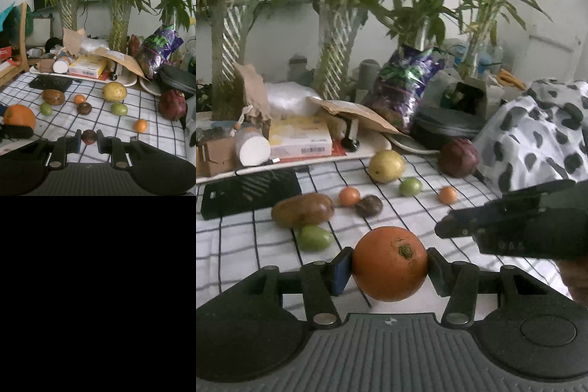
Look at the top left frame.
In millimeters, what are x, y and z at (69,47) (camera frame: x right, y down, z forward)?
(-101, -186, 372)

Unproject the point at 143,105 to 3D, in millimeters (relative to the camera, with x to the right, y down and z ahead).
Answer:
(120, 19, 281)

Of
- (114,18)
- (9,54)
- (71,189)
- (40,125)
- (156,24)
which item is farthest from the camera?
(156,24)

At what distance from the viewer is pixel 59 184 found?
1.46 inches

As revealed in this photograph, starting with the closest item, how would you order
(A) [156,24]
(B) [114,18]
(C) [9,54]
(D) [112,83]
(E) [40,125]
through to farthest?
(E) [40,125]
(D) [112,83]
(B) [114,18]
(C) [9,54]
(A) [156,24]

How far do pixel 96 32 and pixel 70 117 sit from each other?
880 millimetres

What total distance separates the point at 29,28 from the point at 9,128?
918 mm

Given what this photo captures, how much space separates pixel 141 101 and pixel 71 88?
20.3cm

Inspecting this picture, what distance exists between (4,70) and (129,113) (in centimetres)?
78.3

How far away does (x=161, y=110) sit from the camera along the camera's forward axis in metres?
0.242

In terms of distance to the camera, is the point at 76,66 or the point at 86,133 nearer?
the point at 86,133

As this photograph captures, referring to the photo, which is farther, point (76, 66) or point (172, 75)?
point (76, 66)

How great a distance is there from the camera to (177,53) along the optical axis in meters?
0.350

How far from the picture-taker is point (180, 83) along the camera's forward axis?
24.6 cm

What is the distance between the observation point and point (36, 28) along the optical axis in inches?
27.62

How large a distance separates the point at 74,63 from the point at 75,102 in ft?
0.611

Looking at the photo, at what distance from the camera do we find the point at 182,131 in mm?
214

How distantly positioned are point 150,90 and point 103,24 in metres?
0.785

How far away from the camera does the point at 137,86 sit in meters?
0.339

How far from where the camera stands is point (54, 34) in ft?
2.951

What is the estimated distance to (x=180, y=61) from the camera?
0.427m

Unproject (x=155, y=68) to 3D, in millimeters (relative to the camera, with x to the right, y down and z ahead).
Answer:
(187, -95, 321)

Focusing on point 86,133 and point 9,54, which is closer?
point 86,133
